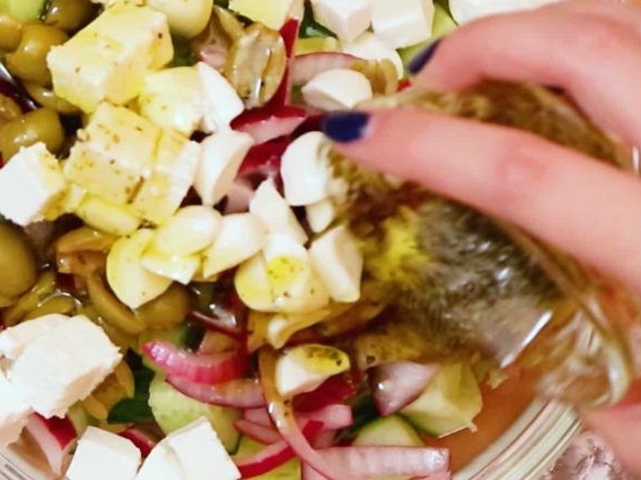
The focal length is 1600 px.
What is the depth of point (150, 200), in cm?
42.0
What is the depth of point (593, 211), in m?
0.321
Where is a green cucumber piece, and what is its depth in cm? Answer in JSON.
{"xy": [189, 413], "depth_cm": 44.6}
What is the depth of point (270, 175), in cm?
43.9
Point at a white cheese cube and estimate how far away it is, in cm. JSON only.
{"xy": [63, 366], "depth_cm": 42.0}
